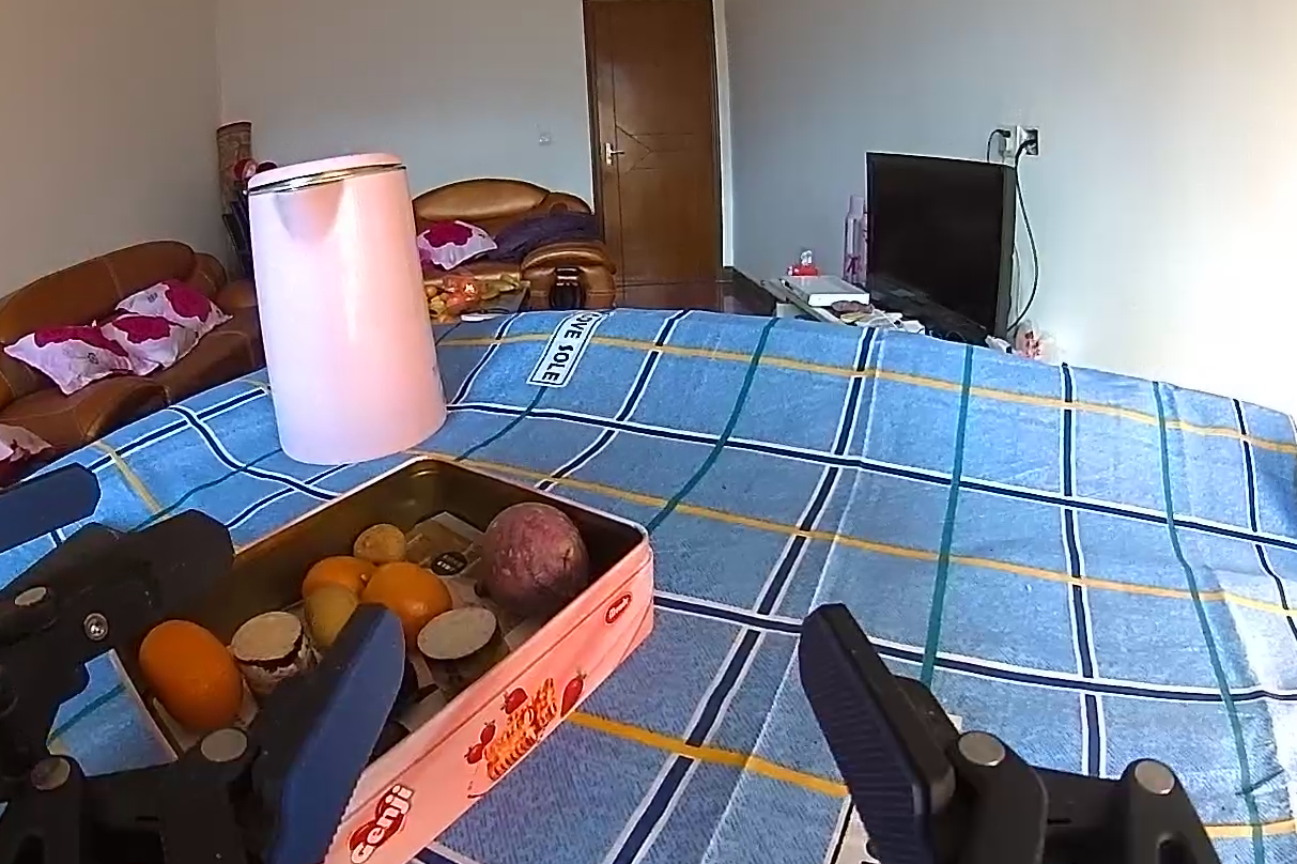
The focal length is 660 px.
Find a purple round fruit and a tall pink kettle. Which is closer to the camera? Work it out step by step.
Purple round fruit: pixel (534, 549), depth: about 26.8 cm
Tall pink kettle: pixel (350, 345), depth: about 43.2 cm
Compare the depths: 26.8 < 43.2
Closer: purple round fruit
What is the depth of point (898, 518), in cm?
34.3
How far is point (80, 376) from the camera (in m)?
1.715
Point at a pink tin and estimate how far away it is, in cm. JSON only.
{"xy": [415, 789], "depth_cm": 17.5}
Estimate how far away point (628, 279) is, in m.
4.506
